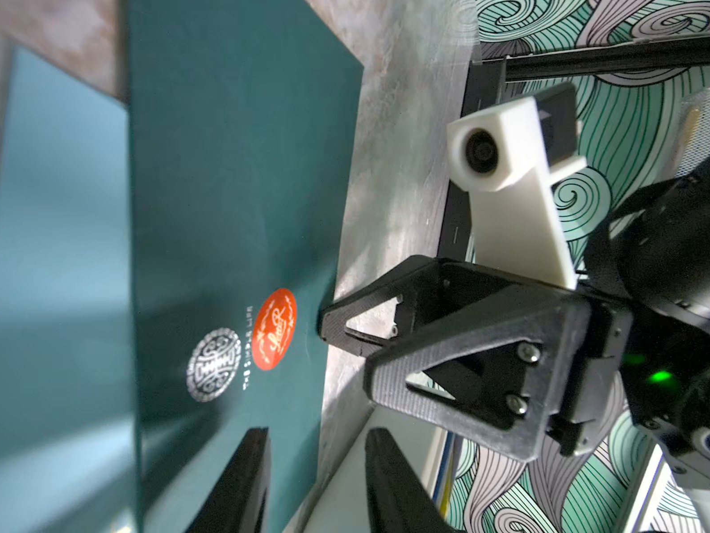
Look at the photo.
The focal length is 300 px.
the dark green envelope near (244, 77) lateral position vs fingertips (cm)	left: 2
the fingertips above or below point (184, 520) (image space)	above
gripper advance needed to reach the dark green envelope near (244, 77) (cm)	3
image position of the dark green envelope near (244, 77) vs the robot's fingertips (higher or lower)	higher
